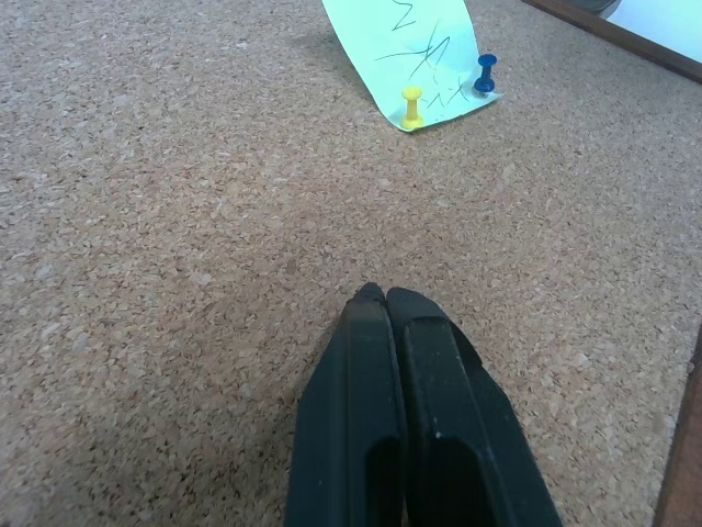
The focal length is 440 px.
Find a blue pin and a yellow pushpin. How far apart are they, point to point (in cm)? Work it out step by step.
Blue pin: at (484, 85), depth: about 16.5 cm
Yellow pushpin: at (412, 120), depth: about 15.0 cm
Gap across the image: about 3.5 cm
Depth gap = 16.5 - 15.0 = 1.5 cm
Straight-line distance = sqrt(gap across the image^2 + depth gap^2) = sqrt(3.5^2 + 1.5^2) = 3.8 cm
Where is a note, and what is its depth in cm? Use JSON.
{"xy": [400, 44], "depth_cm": 17.0}
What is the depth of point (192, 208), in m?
0.116
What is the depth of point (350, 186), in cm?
13.0
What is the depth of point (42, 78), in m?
0.136
